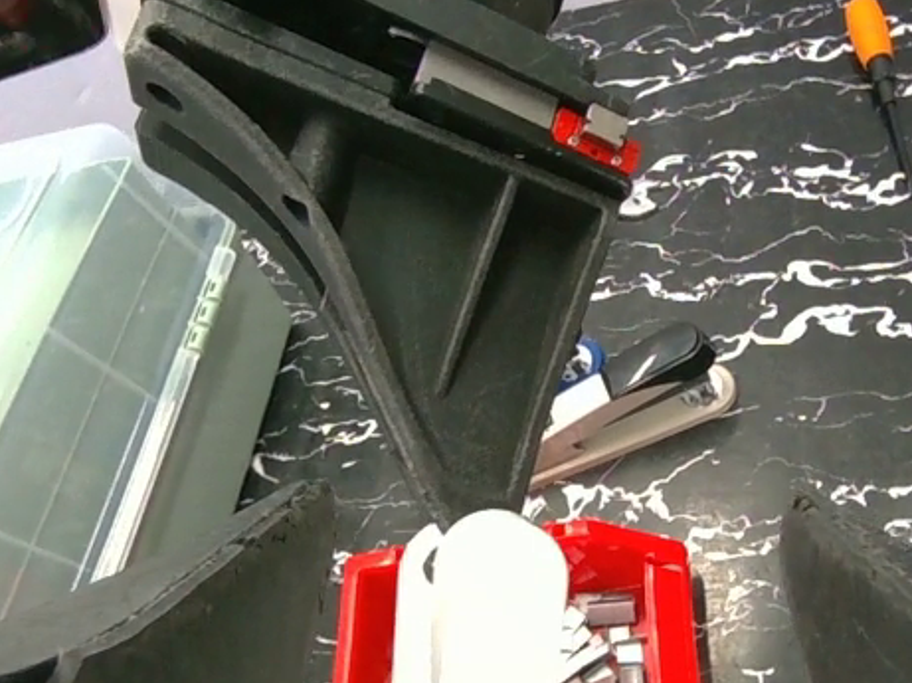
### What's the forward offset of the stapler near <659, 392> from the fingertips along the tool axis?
About 24.9cm

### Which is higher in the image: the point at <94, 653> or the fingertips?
The fingertips

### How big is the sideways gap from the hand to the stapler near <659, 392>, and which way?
5.8cm to the right

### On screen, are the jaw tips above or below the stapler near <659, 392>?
Below

